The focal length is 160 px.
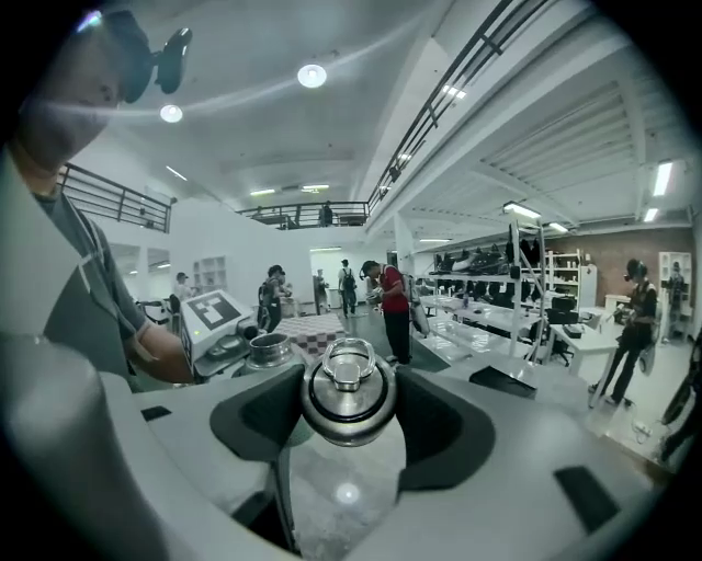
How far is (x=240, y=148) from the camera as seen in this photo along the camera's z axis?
3.610 meters

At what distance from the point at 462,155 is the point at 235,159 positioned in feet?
20.703

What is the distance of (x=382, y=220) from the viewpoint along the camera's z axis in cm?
374.4

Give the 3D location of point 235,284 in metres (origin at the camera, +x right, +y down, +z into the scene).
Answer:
(-2.590, -0.029, 3.271)

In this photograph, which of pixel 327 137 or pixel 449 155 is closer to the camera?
pixel 449 155

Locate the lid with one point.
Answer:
(349, 393)

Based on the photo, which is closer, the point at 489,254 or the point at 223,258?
the point at 489,254

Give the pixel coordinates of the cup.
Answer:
[270, 354]

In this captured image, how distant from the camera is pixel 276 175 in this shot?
551.3 cm

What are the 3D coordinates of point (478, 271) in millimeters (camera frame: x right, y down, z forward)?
(1312, -149, 1459)

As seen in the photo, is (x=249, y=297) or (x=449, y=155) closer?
(x=449, y=155)

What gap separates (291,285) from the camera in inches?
141.80

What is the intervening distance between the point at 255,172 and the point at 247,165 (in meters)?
0.486

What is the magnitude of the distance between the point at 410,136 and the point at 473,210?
88.75 inches

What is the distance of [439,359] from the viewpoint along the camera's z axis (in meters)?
2.189

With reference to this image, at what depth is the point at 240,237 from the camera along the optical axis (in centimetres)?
334.1

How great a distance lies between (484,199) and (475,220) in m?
1.313

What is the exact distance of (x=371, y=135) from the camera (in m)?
3.766

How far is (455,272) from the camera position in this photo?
181.3 centimetres
